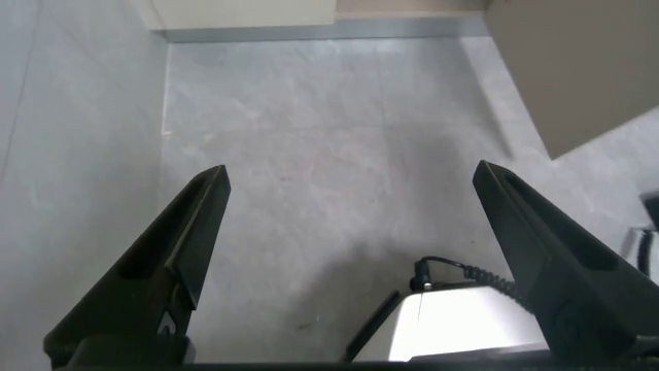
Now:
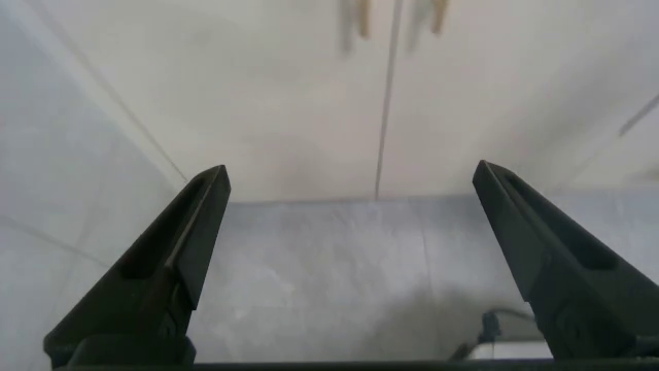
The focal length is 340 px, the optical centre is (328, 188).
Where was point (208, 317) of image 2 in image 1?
[179, 140]
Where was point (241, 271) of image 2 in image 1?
[207, 101]
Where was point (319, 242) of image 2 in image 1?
[281, 75]
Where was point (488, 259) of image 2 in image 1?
[433, 88]
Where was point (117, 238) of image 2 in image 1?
[84, 20]
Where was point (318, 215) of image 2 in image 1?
[279, 52]
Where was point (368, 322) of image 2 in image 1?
[328, 139]
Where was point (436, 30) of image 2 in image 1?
out of view
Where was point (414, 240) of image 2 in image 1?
[369, 73]
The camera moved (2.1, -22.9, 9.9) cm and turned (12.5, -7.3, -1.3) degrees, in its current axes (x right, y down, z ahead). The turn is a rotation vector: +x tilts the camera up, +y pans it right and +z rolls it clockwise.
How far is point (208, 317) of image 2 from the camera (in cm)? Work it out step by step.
Same point in image 1: (179, 140)
Lens distortion: small
Corrected for the turn = (179, 140) rotated by (-12.5, 7.3, 1.3) degrees = (229, 212)
Shift in y = 212 - 317 = -105 px
Pixels from centre = 212 - 188 = 24 px
Depth = (focal length * move down - pixels from centre * move ahead) / shift = (340 * (-22.9) - 24 * 9.9) / (-105) = (-7786 - 237.6) / (-105) = -8023.6 / (-105) = 76.4 cm
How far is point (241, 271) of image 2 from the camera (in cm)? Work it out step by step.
Same point in image 1: (207, 101)
Lens distortion: small
Corrected for the turn = (207, 101) rotated by (-12.5, 7.3, 1.3) degrees = (258, 177)
Shift in y = 177 - 271 = -94 px
Pixels from centre = 177 - 188 = -11 px
Depth = (focal length * move down - pixels from centre * move ahead) / shift = (340 * (-22.9) - (-11) * 9.9) / (-94) = (-7786 - (-108.9)) / (-94) = -7677.1 / (-94) = 81.7 cm
